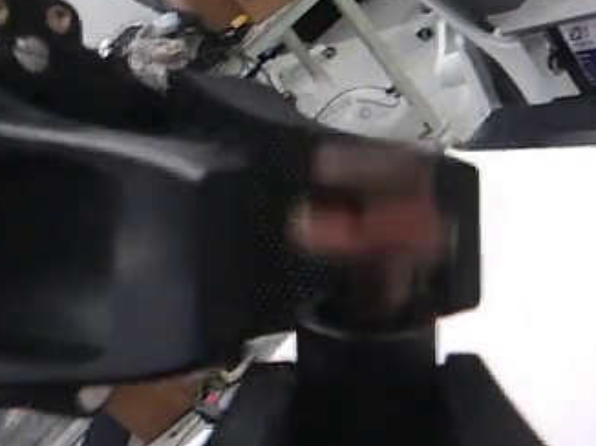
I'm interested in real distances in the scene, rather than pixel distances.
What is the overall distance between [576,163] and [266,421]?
2.003 ft

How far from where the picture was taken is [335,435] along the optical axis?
0.108 metres

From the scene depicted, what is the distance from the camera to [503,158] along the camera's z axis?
0.760 meters

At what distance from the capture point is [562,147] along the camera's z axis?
28.15 inches

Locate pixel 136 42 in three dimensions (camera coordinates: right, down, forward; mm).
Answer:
(-384, -430, 2160)

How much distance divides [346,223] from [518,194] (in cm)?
61.1

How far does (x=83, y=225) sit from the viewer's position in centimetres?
13.5

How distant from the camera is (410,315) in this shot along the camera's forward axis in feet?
0.348

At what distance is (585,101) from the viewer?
75.6 centimetres

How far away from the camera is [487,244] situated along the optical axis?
0.668 meters

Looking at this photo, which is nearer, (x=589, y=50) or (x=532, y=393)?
(x=532, y=393)

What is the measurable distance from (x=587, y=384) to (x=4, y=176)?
0.410m

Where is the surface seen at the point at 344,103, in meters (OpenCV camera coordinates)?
(0.136, -0.351, 2.610)

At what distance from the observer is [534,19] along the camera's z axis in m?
0.799

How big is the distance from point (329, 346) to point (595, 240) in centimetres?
51.3

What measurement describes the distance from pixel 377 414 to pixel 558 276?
1.629ft

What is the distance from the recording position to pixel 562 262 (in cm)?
58.6

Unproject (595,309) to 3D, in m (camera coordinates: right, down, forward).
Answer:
(0.177, 0.052, 0.527)
